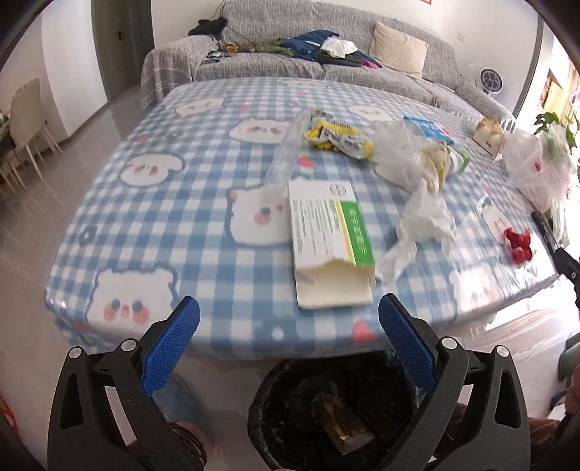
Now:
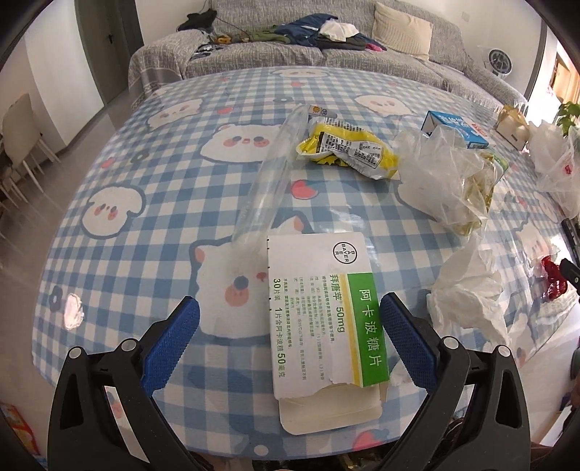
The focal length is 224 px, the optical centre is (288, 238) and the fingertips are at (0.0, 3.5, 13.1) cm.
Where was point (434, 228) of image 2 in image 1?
[402, 192]
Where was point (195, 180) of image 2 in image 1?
[227, 151]
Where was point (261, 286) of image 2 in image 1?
[280, 213]
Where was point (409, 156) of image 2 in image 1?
[381, 142]
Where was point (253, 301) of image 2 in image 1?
[274, 222]
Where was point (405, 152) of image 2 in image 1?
[379, 140]
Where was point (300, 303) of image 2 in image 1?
[310, 213]
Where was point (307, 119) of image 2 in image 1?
[310, 118]
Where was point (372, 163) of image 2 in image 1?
[356, 148]
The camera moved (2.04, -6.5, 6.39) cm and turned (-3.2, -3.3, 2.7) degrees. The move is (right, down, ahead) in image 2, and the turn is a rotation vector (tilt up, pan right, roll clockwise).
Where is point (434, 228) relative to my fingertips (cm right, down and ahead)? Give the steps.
In image 1: (402, 192)
Lens distortion: too large to triangulate
Depth by eye ≈ 16.4 cm
Right of the camera ≈ 12.7 cm
Down from the camera ≈ -0.9 cm
Offset = (right, down, depth) - fingertips = (12.7, -0.9, 16.4) - (0.0, 3.5, 13.1) = (12.7, -4.4, 3.3) cm
Between the fingers? no
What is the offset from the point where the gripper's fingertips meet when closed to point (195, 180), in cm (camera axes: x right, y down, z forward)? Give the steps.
In image 1: (227, 151)
Lens distortion: small
Without the rotation = (227, 151) rotated by (3.2, 3.3, -2.7) degrees = (235, 140)
Parallax in x = 235 - 195 = 40 px
Pixels from centre = 235 - 288 = -53 px
Depth = (focal length × move right - pixels from centre × move ahead) / parallax = (224 × 2.04 - (-53) × 6.39) / 40 = (456.96 - (-338.67)) / 40 = 795.63 / 40 = 19.9 cm
Right of the camera ≈ -8.9 cm
Down from the camera ≈ -5.6 cm
Offset = (right, down, depth) - fingertips = (-8.9, -5.6, 19.9) - (0.0, 3.5, 13.1) = (-8.9, -9.1, 6.8) cm
Between the fingers? no
